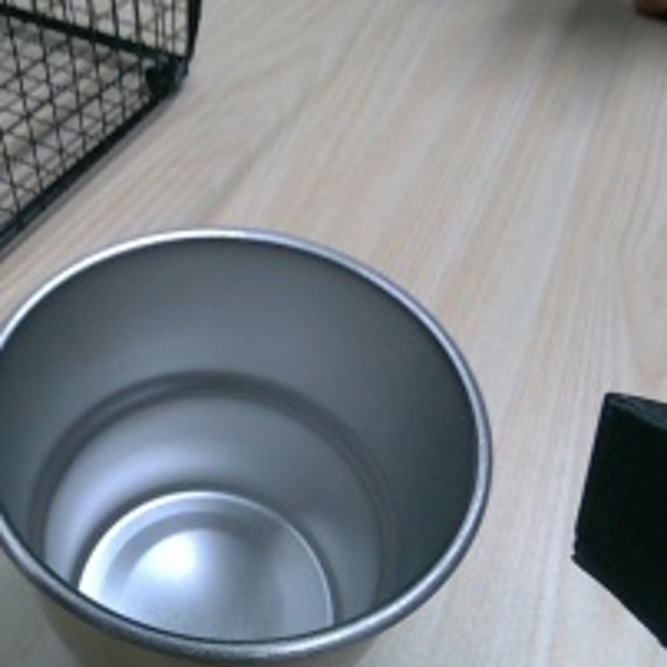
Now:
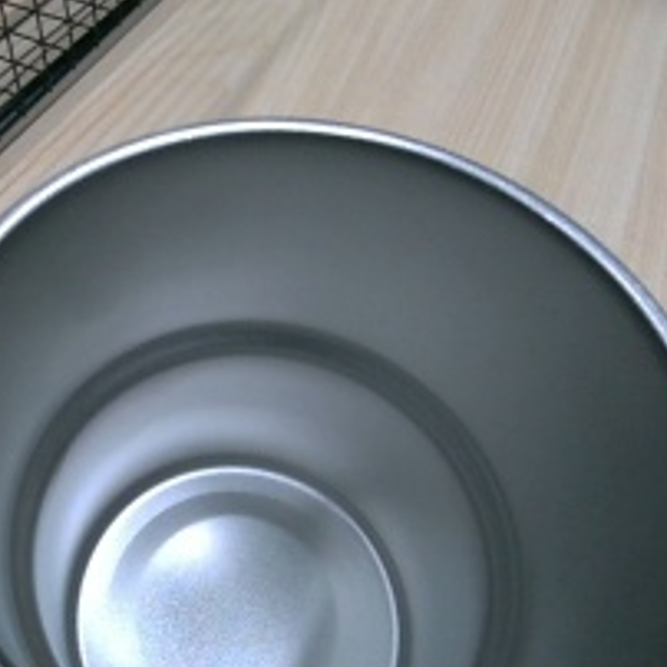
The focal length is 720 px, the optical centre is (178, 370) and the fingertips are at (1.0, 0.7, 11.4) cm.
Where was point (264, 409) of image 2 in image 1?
[222, 441]
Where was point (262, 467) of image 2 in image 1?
[221, 490]
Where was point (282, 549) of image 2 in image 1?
[240, 555]
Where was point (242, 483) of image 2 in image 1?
[207, 505]
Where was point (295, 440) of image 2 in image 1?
[244, 466]
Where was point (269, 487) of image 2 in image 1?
[227, 506]
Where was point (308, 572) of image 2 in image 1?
[261, 571]
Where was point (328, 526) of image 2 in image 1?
[274, 534]
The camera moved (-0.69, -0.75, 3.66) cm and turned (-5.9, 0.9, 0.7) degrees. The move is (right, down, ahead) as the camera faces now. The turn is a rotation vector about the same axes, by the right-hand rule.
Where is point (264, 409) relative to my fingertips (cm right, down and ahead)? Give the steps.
Match in image 1: (222, 441)
Lens distortion: small
With the camera's turn undone = (222, 441) rotated by (5.9, -0.9, -0.7) degrees = (211, 366)
Shift in x = 211 - 264 = -53 px
Pixels from centre = 211 - 178 = 33 px
Depth = (focal length * move right - pixels from centre * move ahead) / shift = (720 * (-0.69) - 33 * 3.66) / (-53) = (-496.8 - 120.78) / (-53) = -617.58 / (-53) = 11.7 cm
Right of the camera = (x - centre x) * depth / focal length = (264 - 178) * 11.7 / 720 = 1.4 cm
Down from the camera = (y - centre y) * depth / focal length = (409 - 370) * 11.7 / 720 = 0.6 cm
Offset = (right, down, depth) - fingertips = (1.4, 0.6, 11.7) - (1.0, 0.7, 11.4) = (0.4, -0.1, 0.3) cm
Between the fingers? yes
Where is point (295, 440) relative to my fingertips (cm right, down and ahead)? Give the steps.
Match in image 1: (244, 466)
Lens distortion: small
With the camera's turn undone = (244, 466) rotated by (5.9, -0.9, -0.7) degrees = (233, 390)
Shift in x = 233 - 295 = -62 px
Pixels from centre = 233 - 178 = 55 px
Depth = (focal length * move right - pixels from centre * move ahead) / shift = (720 * (-0.69) - 55 * 3.66) / (-62) = (-496.8 - 201.3) / (-62) = -698.1 / (-62) = 11.3 cm
Right of the camera = (x - centre x) * depth / focal length = (295 - 178) * 11.3 / 720 = 1.8 cm
Down from the camera = (y - centre y) * depth / focal length = (440 - 370) * 11.3 / 720 = 1.1 cm
Offset = (right, down, depth) - fingertips = (1.8, 1.1, 11.3) - (1.0, 0.7, 11.4) = (0.8, 0.4, -0.1) cm
Between the fingers? yes
